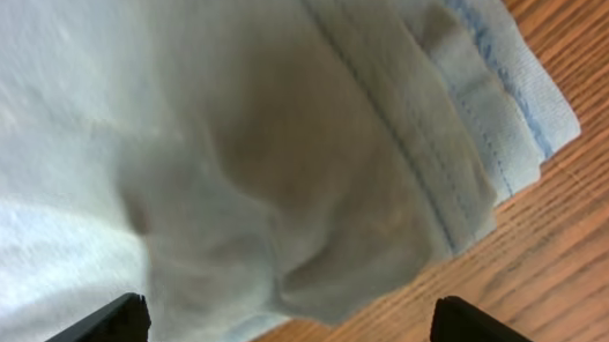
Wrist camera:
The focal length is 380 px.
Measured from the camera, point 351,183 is 114 mm away.
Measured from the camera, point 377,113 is 107 mm away.
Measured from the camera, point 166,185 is 114 mm away.
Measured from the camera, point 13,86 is 100 mm away.
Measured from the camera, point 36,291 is 125 mm away.
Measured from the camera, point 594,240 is 128 mm away.
